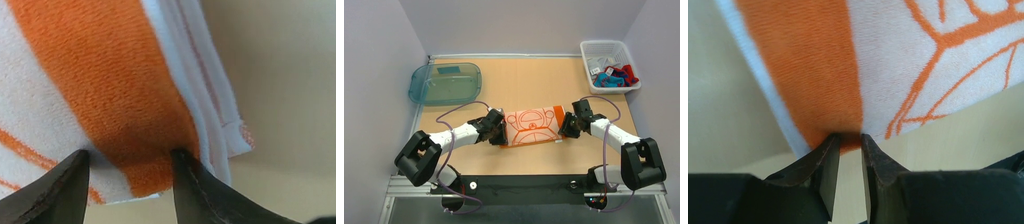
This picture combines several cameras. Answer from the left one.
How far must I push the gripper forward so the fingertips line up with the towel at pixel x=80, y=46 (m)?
Approximately 0.02 m
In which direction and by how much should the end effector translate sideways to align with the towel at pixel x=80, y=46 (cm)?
Left 2 cm
